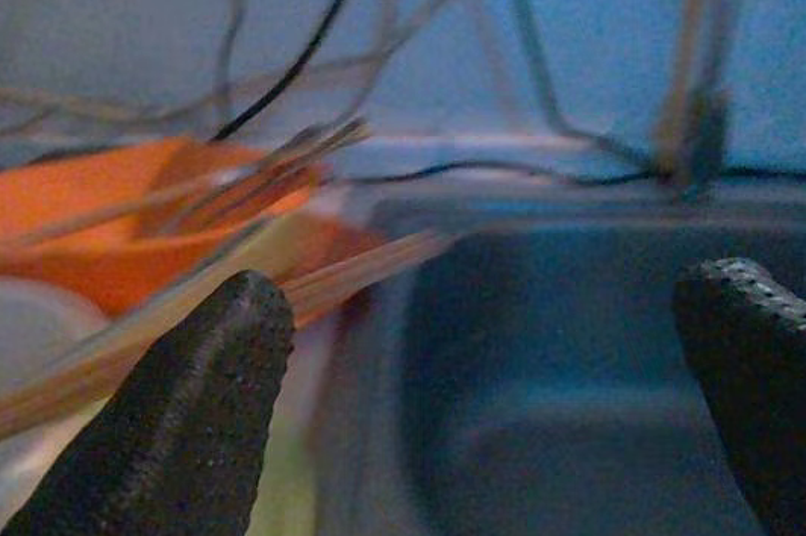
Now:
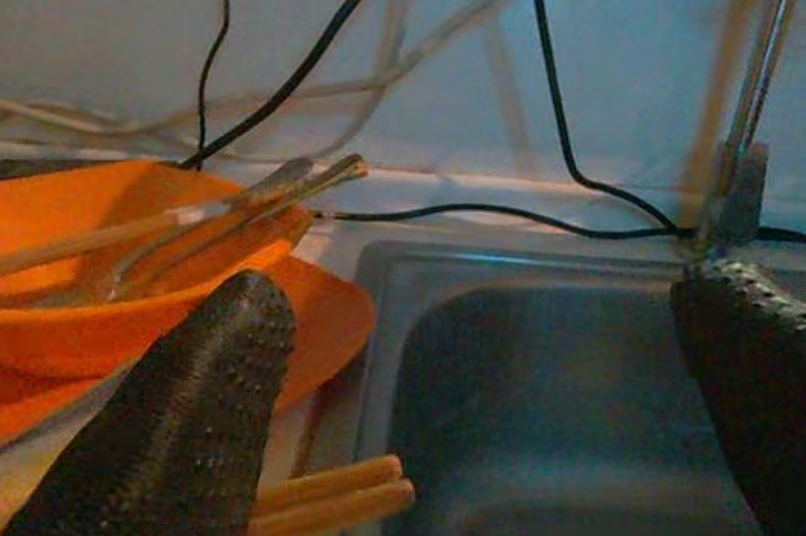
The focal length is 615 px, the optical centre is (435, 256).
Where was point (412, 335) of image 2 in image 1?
[420, 272]
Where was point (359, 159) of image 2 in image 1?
[363, 123]
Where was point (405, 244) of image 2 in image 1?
[411, 200]
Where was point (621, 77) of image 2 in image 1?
[597, 36]
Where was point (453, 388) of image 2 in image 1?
[461, 322]
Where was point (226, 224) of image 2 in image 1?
[254, 185]
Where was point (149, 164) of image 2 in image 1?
[180, 142]
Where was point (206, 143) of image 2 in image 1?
[230, 120]
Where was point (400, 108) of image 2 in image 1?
[399, 78]
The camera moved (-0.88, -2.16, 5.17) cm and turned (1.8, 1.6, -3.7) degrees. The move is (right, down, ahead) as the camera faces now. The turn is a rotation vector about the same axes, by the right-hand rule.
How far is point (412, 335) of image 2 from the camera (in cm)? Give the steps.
In image 1: (420, 272)
Lens distortion: small
Corrected for the turn = (420, 272) rotated by (-1.8, -1.6, 3.7) degrees = (401, 290)
Shift in y = 290 - 335 = -45 px
Pixels from centre = 290 - 256 = 34 px
Depth = (focal length * move down - pixels from centre * move ahead) / shift = (615 * (-2.16) - 34 * 5.17) / (-45) = (-1328.4 - 175.78) / (-45) = -1504.18 / (-45) = 33.4 cm
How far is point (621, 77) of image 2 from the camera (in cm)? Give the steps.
In image 1: (597, 36)
Lens distortion: small
Corrected for the turn = (597, 36) rotated by (-1.8, -1.6, 3.7) degrees = (590, 69)
Shift in x = 590 - 621 = -31 px
Pixels from centre = 590 - 435 = 155 px
Depth = (focal length * move right - pixels from centre * move ahead) / shift = (615 * (-0.88) - 155 * 5.17) / (-31) = (-541.2 - 801.35) / (-31) = -1342.55 / (-31) = 43.3 cm
